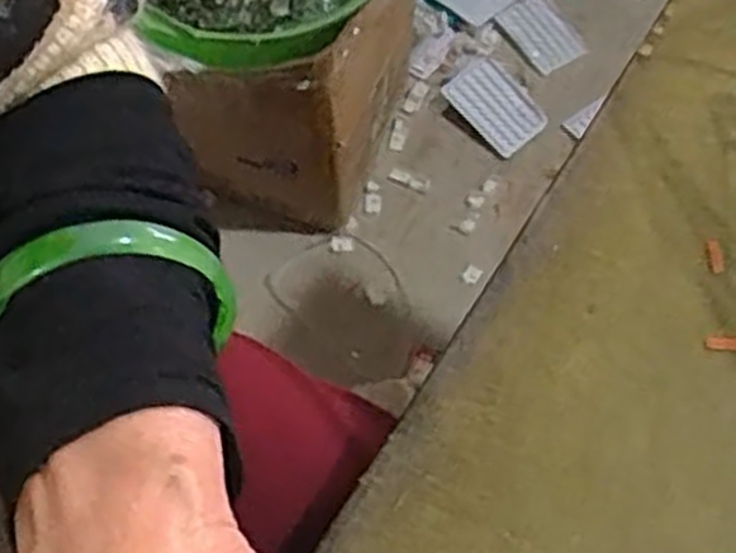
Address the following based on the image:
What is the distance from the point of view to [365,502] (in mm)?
267

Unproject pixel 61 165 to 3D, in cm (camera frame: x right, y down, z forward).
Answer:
(-8.2, -3.0, 24.4)

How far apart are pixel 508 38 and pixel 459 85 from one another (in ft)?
0.39

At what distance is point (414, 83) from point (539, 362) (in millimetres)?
960

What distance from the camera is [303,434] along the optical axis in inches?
12.66

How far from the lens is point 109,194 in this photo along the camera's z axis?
243 mm

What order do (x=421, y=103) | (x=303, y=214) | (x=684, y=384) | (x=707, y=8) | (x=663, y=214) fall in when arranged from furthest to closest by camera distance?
(x=421, y=103)
(x=303, y=214)
(x=707, y=8)
(x=663, y=214)
(x=684, y=384)

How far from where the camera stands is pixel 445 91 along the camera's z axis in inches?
47.73

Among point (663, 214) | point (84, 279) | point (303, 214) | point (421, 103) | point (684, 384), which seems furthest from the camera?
point (421, 103)

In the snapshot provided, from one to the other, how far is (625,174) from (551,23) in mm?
1019

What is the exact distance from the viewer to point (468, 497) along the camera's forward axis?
10.51 inches

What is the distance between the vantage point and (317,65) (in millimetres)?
856

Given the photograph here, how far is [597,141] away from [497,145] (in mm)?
879

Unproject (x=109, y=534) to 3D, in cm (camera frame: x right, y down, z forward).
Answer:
(-5.0, 5.0, 17.8)

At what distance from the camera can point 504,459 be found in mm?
274

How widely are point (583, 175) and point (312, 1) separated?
693 millimetres

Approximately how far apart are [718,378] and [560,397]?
0.05 m

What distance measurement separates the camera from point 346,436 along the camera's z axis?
32.3 centimetres

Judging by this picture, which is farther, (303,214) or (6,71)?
(303,214)

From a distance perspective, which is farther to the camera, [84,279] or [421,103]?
[421,103]

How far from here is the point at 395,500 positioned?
0.874 ft

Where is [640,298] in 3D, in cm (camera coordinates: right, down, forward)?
(9.0, 0.7, 30.7)

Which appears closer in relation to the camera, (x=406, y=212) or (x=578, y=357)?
(x=578, y=357)
